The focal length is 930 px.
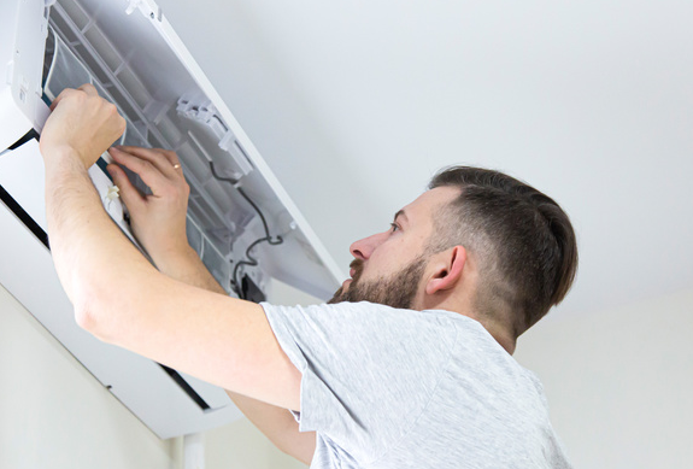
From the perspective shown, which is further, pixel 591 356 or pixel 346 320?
pixel 591 356

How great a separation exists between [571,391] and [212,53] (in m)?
1.31

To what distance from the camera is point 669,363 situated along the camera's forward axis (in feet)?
7.63

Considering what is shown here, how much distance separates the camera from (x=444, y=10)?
1.58 meters

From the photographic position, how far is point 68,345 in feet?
5.05

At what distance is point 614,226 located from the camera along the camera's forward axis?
216cm

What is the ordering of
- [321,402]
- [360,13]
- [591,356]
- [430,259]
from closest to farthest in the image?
[321,402] → [430,259] → [360,13] → [591,356]

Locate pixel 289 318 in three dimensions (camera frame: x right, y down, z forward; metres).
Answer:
(-0.06, 0.09, 1.02)

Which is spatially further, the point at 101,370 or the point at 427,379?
the point at 101,370

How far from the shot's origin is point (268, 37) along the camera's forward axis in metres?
1.62

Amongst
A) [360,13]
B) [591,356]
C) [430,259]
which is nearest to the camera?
[430,259]

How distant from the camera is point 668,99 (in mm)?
1808

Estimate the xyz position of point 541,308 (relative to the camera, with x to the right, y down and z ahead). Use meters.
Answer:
(0.29, 0.11, 1.37)

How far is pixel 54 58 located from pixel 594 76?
977 mm

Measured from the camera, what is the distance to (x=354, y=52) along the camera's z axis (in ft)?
5.43

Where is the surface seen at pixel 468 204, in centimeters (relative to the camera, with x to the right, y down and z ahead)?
(18, -4, 135)

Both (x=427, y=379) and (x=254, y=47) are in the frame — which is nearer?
(x=427, y=379)

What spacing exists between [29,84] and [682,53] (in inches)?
45.1

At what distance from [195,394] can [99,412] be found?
0.17 metres

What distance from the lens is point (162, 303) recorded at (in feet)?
3.29

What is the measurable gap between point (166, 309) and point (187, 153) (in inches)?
23.4

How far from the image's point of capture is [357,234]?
2136 millimetres

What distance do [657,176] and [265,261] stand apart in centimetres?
87
